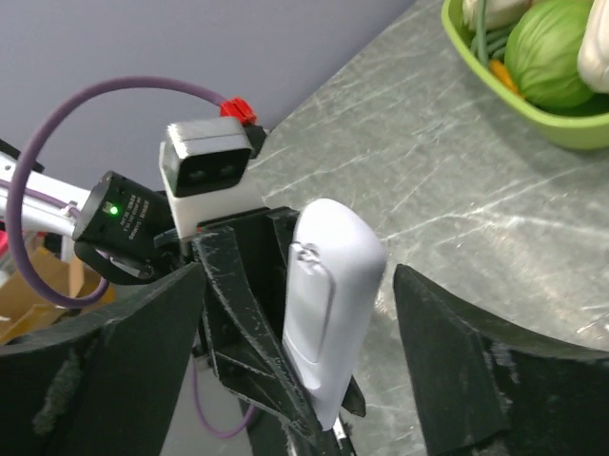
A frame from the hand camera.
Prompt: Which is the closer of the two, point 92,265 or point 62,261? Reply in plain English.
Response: It's point 92,265.

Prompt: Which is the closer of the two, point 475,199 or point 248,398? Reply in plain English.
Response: It's point 248,398.

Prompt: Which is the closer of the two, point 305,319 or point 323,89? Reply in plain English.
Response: It's point 305,319.

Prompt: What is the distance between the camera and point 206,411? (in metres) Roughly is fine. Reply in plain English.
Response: Its depth is about 0.49 m.

